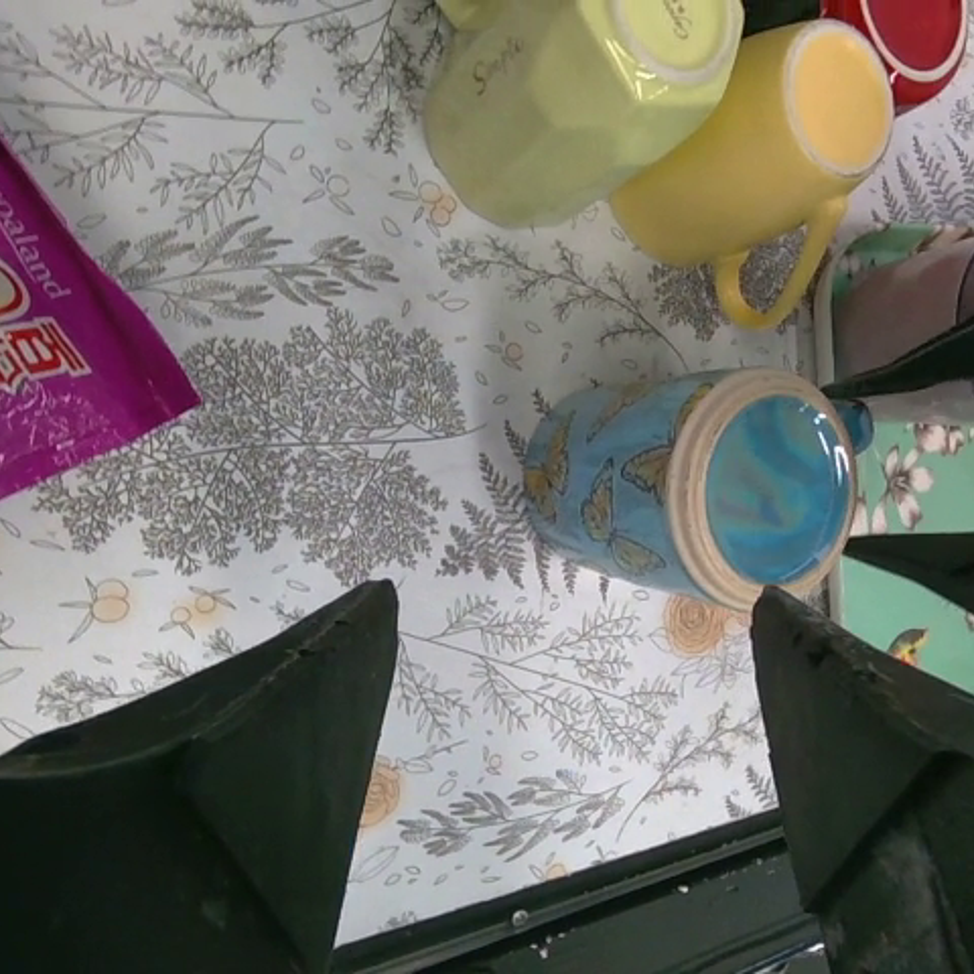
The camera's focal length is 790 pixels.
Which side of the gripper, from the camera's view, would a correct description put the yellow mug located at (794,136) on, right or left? right
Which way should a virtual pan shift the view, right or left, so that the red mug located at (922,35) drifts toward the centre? right
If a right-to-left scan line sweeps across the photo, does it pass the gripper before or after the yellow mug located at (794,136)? after
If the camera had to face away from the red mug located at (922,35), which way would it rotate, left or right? left
